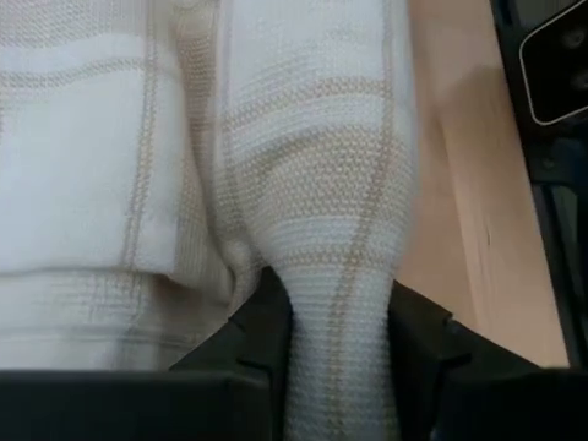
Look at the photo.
> Which is the more distant of the surface at column 518, row 321 and the surface at column 246, row 112?
The surface at column 518, row 321
> Which is the more distant of the roll at column 341, row 288 and the surface at column 181, row 140?
The surface at column 181, row 140
> Which is the more distant of the surface at column 308, row 240 and the surface at column 532, row 112?
The surface at column 532, row 112
